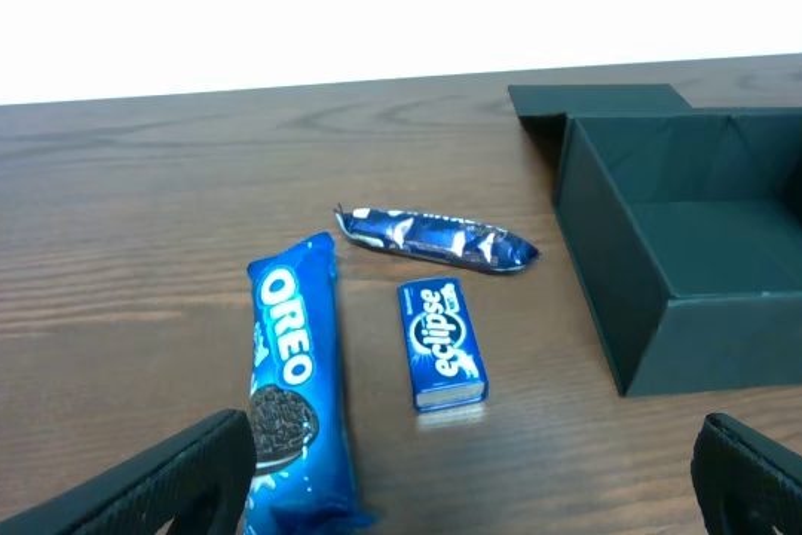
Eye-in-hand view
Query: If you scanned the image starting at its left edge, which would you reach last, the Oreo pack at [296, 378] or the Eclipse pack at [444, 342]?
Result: the Eclipse pack
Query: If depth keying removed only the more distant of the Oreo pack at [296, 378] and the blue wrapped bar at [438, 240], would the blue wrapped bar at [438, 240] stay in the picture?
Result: no
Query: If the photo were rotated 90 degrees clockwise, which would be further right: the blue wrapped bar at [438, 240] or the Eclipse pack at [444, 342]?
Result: the blue wrapped bar
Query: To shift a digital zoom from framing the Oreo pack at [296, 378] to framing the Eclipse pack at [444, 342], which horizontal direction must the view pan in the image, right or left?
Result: right
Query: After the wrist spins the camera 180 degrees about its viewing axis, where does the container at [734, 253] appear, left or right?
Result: left
